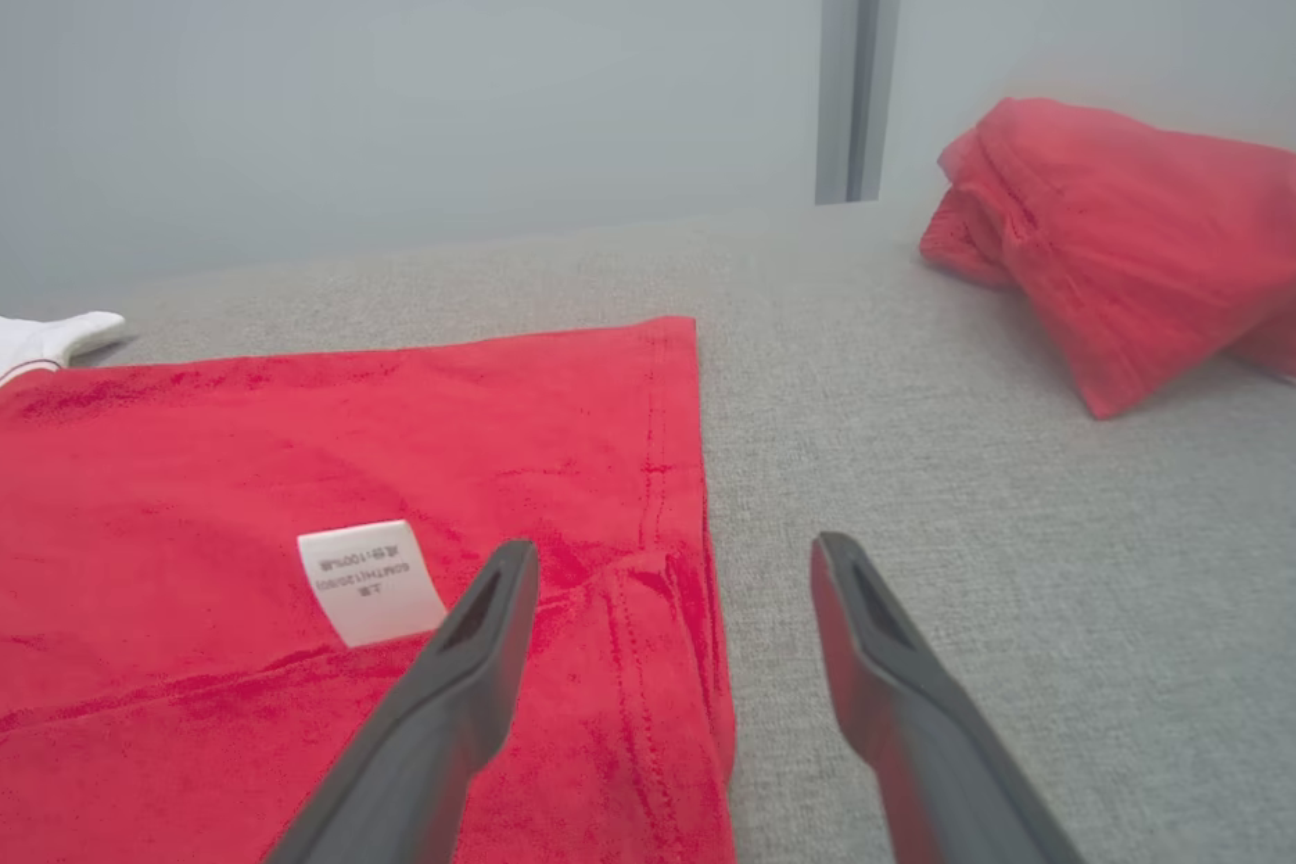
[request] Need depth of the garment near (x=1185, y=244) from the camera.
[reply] ~8.2 inches
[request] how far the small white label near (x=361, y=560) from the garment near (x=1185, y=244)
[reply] ~10.0 inches
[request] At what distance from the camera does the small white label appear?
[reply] ~5.9 inches
